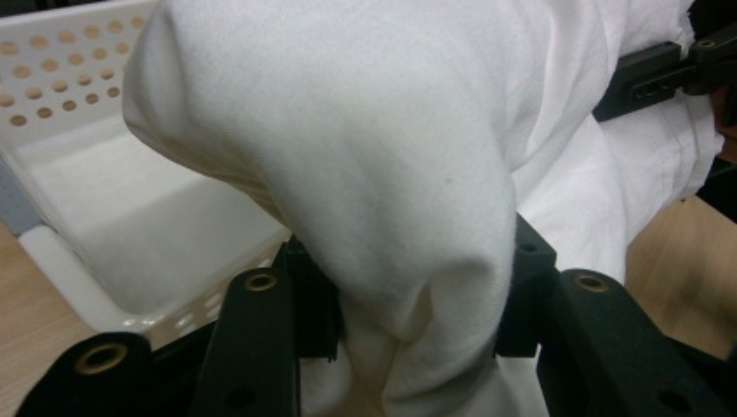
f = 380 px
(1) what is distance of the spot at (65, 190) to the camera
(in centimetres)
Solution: 25.0cm.
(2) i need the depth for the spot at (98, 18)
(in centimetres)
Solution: I'd estimate 24.1cm.
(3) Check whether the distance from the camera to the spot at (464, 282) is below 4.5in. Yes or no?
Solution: yes
